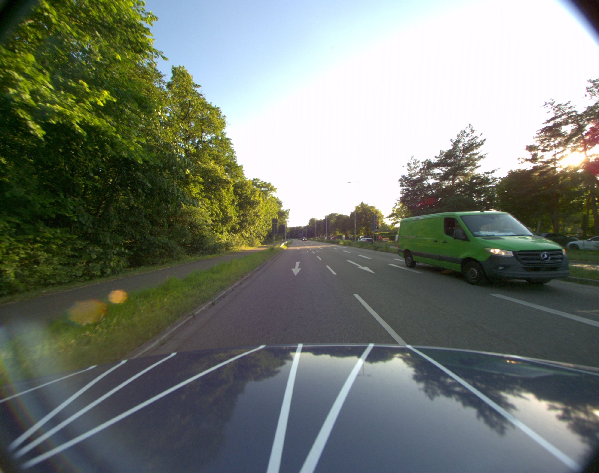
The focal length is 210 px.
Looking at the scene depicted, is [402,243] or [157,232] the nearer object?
[402,243]

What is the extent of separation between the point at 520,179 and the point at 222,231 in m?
46.4

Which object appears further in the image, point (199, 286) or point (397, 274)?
point (397, 274)

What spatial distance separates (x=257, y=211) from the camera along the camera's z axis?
29.5m

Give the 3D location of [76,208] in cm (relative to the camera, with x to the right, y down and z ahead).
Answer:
(-718, -97, 674)

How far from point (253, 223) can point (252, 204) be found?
8.16 ft

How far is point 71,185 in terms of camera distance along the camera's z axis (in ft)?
20.2

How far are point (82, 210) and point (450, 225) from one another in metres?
13.2

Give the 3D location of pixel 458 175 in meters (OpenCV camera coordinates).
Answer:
(19.92, -7.95, 26.58)

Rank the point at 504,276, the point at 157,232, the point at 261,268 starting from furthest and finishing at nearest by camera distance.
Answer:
the point at 157,232 → the point at 261,268 → the point at 504,276

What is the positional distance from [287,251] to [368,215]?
162 ft

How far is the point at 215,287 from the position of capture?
6508mm

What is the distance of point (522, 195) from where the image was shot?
33.3 meters

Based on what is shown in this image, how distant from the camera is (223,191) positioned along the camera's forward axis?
1926cm

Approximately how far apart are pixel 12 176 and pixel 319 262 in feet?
39.9

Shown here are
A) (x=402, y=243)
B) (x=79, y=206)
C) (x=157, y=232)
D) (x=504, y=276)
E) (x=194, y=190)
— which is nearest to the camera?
(x=504, y=276)

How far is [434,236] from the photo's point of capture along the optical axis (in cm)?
817

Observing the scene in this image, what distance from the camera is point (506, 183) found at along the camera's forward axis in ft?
120

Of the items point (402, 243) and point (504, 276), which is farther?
point (402, 243)

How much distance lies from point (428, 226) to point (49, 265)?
12953mm

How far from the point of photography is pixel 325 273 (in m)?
9.62

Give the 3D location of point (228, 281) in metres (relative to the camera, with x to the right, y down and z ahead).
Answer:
(-2.52, 1.50, 7.34)

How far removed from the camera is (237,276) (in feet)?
27.5
